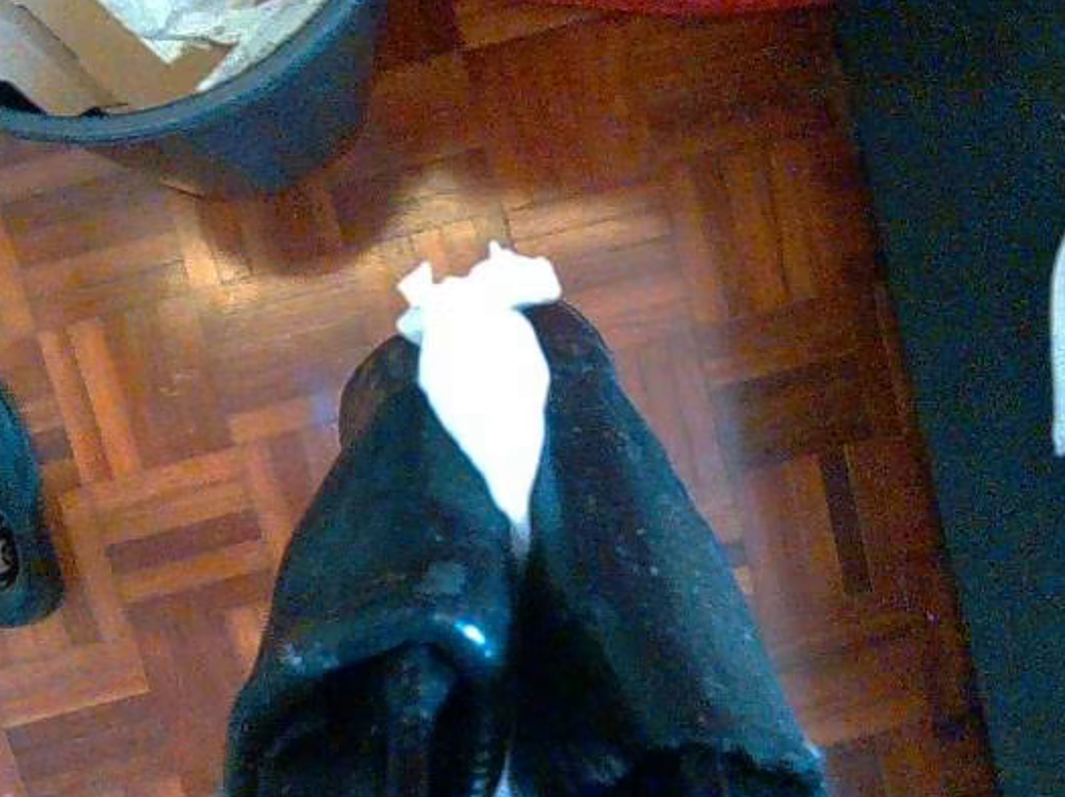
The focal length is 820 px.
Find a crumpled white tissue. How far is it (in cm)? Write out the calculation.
Location: (481, 368)
Edges: (418, 380), (548, 394)
Size in pixels = sqrt((548 - 418)**2 + (394 - 380)**2) = 131 px
Physical size ~ 1.0 cm
Depth = focal length * physical size / size in pixels = 820 * 1.0 / 131 = 6.3 cm
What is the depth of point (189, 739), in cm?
67.2
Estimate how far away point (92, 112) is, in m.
0.45
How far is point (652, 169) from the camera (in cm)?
63.1
